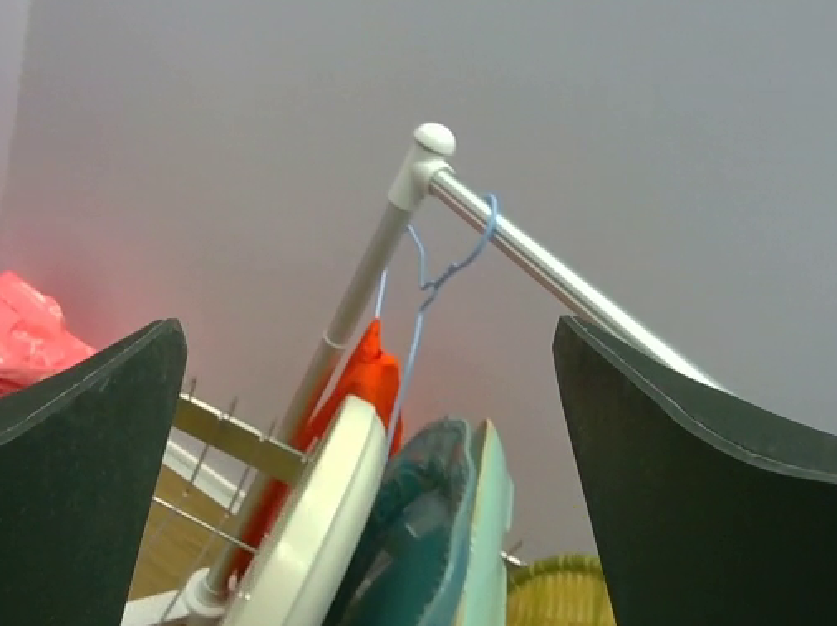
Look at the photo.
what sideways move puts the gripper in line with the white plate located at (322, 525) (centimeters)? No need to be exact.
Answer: Left by 2 centimeters.
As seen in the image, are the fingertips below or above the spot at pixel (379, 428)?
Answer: Above.
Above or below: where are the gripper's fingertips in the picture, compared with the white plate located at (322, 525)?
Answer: Above.
